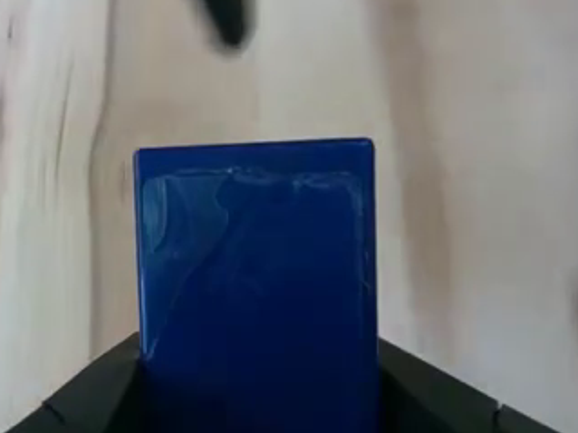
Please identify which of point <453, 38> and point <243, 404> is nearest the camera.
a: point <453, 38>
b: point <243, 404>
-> b
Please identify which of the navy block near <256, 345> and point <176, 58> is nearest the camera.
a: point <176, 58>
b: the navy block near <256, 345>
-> b
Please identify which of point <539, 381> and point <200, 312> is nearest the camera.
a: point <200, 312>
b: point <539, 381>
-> a
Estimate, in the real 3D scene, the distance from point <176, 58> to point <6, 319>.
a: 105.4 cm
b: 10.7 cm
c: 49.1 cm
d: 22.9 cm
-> b
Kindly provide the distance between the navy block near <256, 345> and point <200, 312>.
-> 0.9 cm
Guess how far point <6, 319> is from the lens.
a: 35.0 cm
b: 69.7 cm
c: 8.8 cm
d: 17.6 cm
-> d
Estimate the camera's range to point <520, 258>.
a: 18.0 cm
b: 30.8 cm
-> a
